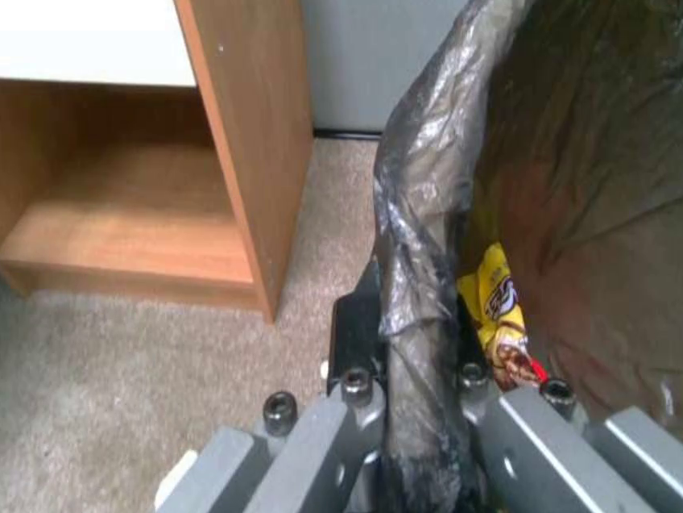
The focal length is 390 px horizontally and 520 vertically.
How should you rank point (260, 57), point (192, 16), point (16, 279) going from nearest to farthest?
point (192, 16) < point (260, 57) < point (16, 279)

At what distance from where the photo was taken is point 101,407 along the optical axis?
0.535 meters

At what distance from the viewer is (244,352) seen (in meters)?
0.562

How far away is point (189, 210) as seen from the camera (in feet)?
2.001

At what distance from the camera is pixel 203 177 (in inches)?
25.49

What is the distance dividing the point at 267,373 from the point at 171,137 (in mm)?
374

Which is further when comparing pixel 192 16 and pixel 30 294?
pixel 30 294

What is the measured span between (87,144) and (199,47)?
489mm

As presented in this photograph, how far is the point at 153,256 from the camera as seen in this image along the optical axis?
56.6 centimetres

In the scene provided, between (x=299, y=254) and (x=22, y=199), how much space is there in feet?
1.392

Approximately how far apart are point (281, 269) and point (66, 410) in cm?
32.0

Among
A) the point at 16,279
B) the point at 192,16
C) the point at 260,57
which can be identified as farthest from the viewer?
the point at 16,279

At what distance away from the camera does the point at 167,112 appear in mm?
740

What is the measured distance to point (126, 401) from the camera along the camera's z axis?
1.760ft

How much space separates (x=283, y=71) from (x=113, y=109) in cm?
38.9

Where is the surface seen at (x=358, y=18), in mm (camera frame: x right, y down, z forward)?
(27, -280, 625)

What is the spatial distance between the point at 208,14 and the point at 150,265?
0.311 m

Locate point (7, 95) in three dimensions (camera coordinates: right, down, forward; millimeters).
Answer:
(-483, -174, 590)

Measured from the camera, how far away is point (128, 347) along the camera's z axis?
0.578 metres

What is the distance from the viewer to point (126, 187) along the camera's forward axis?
2.104 ft

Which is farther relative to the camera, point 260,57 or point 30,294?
point 30,294

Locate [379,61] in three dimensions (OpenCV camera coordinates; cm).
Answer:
(6.5, -24.3, 66.1)

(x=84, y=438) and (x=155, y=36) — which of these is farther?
(x=84, y=438)
